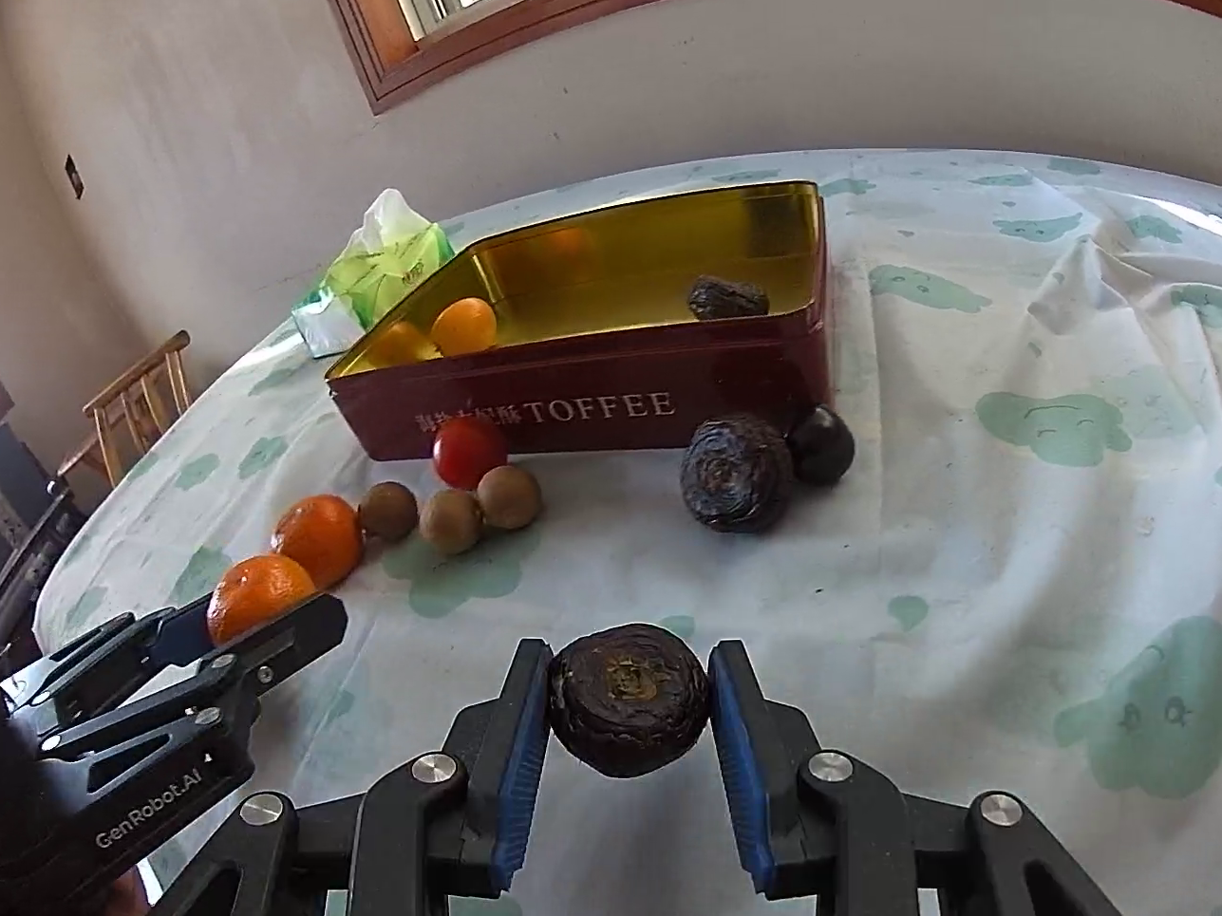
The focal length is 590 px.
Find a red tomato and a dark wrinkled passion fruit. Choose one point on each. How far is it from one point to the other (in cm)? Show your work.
Red tomato: at (467, 447), depth: about 22.5 cm
Dark wrinkled passion fruit: at (715, 297), depth: about 25.0 cm
Gap in the image plane: about 12.5 cm
Depth gap = 25.0 - 22.5 = 2.5 cm
Total distance = sqrt(gap in the image plane^2 + depth gap^2) = sqrt(12.5^2 + 2.5^2) = 12.7 cm
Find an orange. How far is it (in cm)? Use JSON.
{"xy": [261, 588], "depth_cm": 16.4}
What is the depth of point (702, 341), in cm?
18.7
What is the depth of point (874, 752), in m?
0.12
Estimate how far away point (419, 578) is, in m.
0.21
